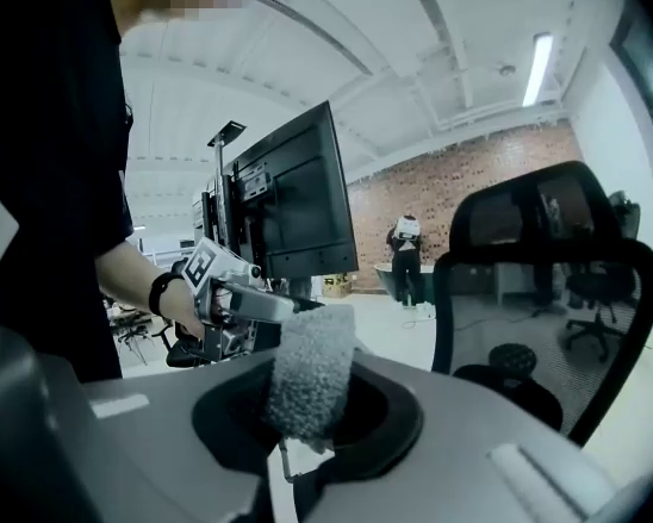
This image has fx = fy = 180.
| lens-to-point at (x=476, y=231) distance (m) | 0.35 |
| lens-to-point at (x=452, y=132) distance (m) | 2.28 |
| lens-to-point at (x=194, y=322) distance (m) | 0.22 |
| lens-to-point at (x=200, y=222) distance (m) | 0.92 |
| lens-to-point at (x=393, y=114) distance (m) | 2.16 |
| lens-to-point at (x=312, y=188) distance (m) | 0.66 |
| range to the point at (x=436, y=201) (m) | 2.77 |
